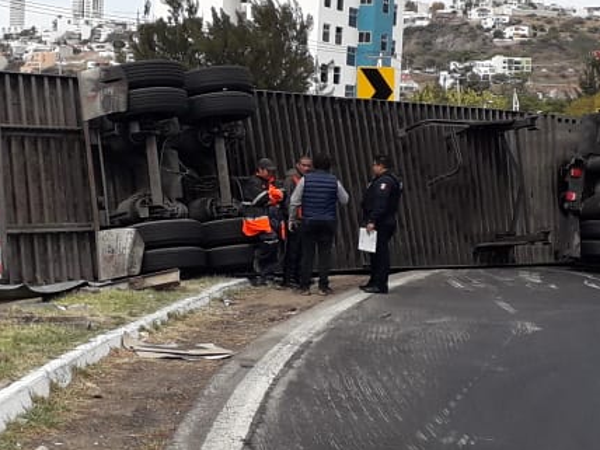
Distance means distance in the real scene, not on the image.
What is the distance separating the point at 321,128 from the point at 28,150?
5558 millimetres

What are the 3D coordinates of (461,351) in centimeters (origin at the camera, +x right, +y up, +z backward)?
(143, -112, -1187)

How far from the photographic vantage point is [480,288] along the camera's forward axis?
18346 millimetres

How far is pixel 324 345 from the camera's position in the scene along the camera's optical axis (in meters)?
11.7

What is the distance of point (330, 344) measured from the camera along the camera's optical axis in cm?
1181

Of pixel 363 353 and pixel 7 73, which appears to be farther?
pixel 7 73

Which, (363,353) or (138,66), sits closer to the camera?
(363,353)

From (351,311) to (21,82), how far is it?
4858 millimetres

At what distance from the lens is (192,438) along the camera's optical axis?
7615 millimetres

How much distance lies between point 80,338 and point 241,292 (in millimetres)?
5620

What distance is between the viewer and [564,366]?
1126 cm

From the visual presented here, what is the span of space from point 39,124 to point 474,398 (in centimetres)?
808

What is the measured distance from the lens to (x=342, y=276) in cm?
1969

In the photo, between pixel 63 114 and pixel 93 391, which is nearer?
pixel 93 391

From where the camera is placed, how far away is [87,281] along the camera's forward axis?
1608cm

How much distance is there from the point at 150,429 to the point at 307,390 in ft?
5.79

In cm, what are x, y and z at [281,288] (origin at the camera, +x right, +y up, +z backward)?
(-24, -80, -1678)

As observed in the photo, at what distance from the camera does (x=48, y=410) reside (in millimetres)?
8010

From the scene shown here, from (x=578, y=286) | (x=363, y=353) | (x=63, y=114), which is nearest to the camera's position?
(x=363, y=353)

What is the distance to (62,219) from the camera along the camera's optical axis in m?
16.0

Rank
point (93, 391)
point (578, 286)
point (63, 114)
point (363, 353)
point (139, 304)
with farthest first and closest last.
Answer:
point (578, 286)
point (63, 114)
point (139, 304)
point (363, 353)
point (93, 391)

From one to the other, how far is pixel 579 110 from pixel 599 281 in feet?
160

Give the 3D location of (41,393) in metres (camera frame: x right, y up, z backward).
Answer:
(-1.65, -1.07, -8.32)
